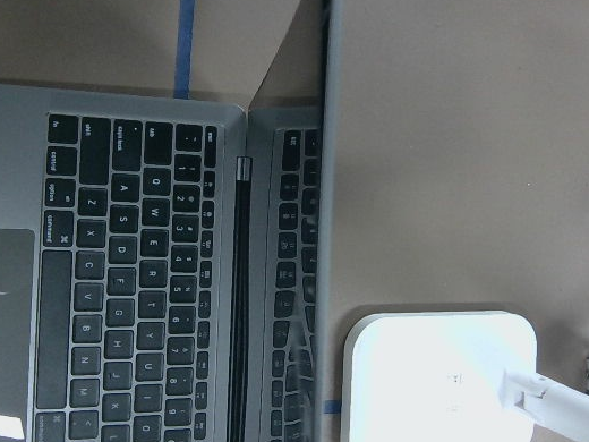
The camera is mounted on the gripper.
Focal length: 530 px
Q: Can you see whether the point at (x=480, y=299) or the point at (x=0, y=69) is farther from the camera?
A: the point at (x=480, y=299)
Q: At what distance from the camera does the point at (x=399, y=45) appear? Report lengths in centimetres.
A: 41.2 centimeters
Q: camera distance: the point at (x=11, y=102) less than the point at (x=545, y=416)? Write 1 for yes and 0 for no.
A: 1
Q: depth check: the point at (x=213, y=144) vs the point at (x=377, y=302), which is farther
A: the point at (x=377, y=302)
